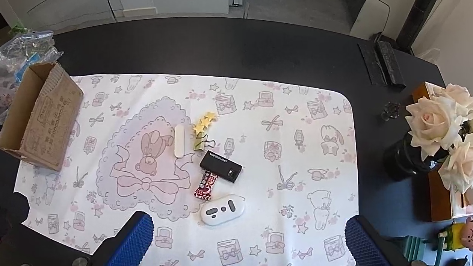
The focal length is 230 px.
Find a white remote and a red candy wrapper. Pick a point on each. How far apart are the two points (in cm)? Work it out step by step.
White remote: pixel (222, 210), depth: about 36.8 cm
Red candy wrapper: pixel (204, 189), depth: about 38.0 cm
Gap in the image plane: about 4.5 cm
Depth gap = 38.0 - 36.8 = 1.2 cm
Straight-line distance = sqrt(gap in the image plane^2 + depth gap^2) = sqrt(4.5^2 + 1.2^2) = 4.7 cm
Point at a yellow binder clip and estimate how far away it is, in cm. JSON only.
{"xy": [201, 144], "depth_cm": 41.0}
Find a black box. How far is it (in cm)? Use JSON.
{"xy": [220, 167], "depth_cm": 39.5}
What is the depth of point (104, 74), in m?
0.467
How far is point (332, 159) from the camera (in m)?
0.424
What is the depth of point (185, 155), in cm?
41.0
